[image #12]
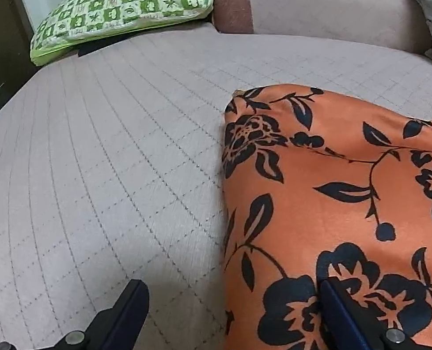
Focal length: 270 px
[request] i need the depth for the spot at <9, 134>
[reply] ~32.2 cm
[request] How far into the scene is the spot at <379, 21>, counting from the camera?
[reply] ~43.0 cm
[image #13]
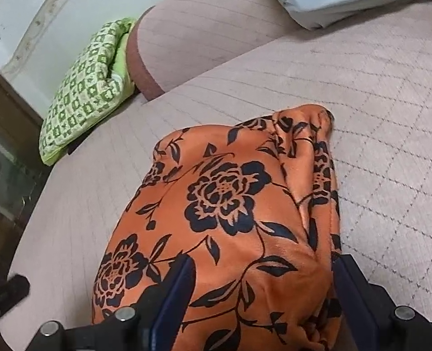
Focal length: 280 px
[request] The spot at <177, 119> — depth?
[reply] ~49.5 cm
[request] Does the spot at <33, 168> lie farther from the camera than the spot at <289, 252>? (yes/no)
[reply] yes
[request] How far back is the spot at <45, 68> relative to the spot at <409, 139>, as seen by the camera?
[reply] ~86.0 cm
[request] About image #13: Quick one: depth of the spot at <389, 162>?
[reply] ~19.4 cm
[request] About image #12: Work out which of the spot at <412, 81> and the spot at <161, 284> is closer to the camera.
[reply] the spot at <161, 284>
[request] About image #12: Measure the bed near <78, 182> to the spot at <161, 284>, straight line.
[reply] ~12.4 cm
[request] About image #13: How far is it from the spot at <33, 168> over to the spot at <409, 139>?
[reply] ~141.4 cm
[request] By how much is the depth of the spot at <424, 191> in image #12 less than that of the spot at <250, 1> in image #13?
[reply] 36.5 cm
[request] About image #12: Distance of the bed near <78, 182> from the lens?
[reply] ~20.8 cm
